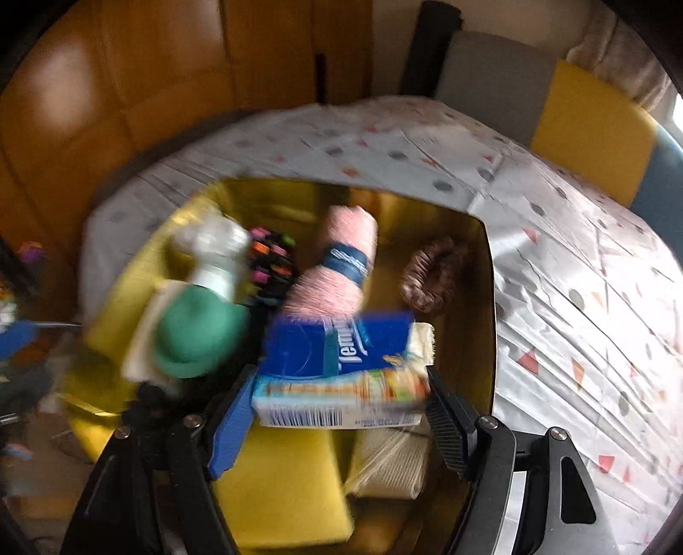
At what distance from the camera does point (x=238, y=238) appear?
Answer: Roughly 21.0 centimetres.
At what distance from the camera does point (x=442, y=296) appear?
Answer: Roughly 18.7 centimetres.
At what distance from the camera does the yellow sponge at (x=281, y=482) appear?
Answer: Roughly 10.7 centimetres.
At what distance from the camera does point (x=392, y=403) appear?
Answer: Roughly 9.4 centimetres.
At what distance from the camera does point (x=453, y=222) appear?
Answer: Roughly 20.5 centimetres.
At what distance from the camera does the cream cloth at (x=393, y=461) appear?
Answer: Roughly 11.4 centimetres.
